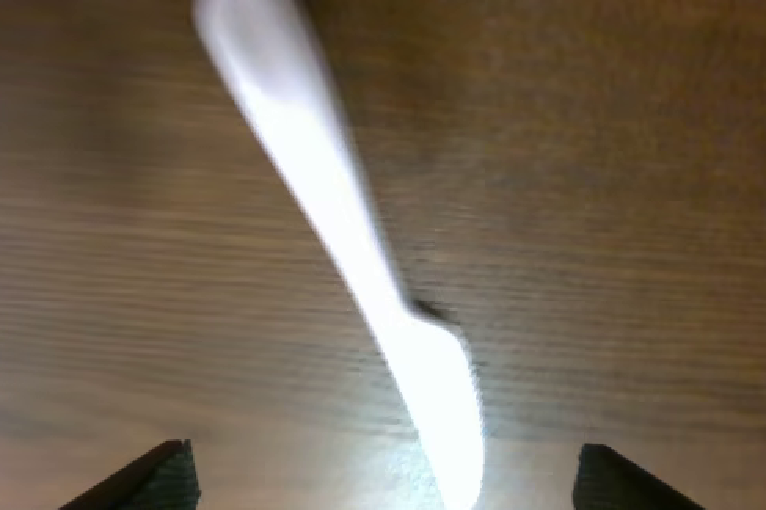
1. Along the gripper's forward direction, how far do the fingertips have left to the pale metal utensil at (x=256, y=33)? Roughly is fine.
0.07 meters.
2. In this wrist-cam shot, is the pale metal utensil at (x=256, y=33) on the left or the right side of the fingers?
Left.
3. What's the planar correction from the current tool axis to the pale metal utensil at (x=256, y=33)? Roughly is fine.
Left by 0.03 meters, up by 0.07 meters.
